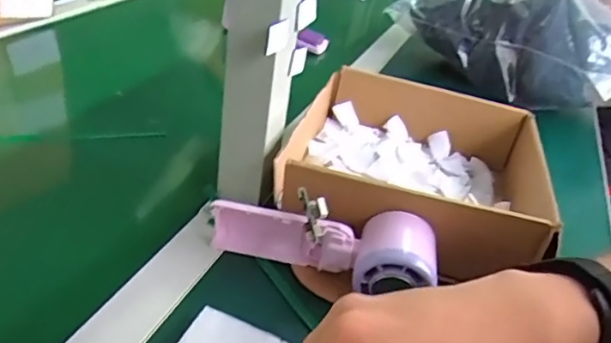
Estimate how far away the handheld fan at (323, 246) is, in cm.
39.5
